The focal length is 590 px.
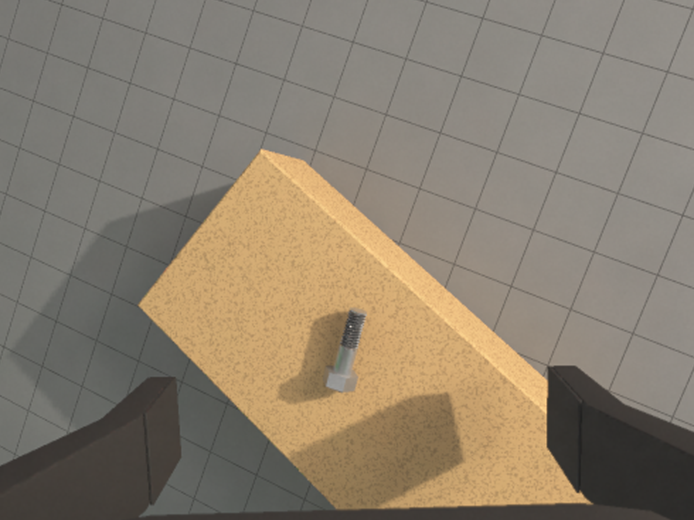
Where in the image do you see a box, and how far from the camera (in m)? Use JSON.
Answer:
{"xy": [411, 360], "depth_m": 0.183}

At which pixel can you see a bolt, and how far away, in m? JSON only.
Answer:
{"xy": [346, 354], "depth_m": 0.180}

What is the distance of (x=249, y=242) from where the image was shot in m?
0.194

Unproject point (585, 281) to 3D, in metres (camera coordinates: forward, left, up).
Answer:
(0.209, -0.086, -0.008)

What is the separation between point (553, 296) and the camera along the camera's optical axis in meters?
0.212

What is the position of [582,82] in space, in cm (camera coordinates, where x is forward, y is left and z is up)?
(20.4, -8.4, 6.3)

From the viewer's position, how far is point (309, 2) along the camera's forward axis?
0.746 ft

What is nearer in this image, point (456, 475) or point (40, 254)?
point (456, 475)

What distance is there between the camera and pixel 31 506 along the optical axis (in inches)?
4.23

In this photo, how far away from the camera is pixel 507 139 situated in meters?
0.212

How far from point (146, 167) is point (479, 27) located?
0.485 ft

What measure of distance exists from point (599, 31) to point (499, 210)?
0.235 feet

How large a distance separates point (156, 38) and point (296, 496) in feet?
0.652

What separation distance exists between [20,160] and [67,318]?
7.4cm

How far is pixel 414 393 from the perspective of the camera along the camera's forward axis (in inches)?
7.22

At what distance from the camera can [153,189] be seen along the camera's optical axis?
0.824ft

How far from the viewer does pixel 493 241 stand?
21.6 centimetres

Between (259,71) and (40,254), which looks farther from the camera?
(40,254)
